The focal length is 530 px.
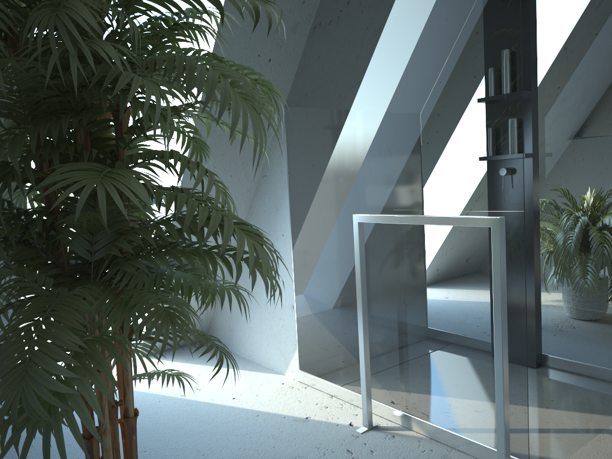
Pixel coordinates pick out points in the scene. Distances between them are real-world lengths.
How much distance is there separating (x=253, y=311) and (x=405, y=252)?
3.95ft

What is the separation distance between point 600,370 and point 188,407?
6.30ft

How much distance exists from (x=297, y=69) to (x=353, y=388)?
4.80 ft

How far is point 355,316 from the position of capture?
229cm

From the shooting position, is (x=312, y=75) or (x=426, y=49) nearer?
(x=426, y=49)

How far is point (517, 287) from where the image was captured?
5.49 feet

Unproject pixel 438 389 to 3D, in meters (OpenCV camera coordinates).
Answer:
(0.49, 0.59, 1.97)

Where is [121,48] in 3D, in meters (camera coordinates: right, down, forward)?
(-0.30, -0.29, 0.85)

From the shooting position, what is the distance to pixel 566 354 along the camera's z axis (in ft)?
8.53

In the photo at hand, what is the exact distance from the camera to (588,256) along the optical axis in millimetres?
2475

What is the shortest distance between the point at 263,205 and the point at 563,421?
1.67 metres

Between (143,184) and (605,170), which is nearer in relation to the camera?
(143,184)

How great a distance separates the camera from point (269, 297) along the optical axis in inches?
111

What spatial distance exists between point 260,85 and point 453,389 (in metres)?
1.27

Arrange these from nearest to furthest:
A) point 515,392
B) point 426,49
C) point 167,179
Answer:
1. point 515,392
2. point 426,49
3. point 167,179

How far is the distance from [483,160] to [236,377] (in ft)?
5.67

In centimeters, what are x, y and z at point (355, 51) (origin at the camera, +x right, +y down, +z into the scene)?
(20, -72, 213)

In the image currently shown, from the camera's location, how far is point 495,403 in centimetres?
178

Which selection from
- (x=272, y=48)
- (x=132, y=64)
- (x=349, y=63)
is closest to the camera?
(x=132, y=64)

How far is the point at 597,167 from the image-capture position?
240cm

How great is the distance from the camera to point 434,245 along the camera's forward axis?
6.28 feet

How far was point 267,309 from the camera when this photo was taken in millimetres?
2837
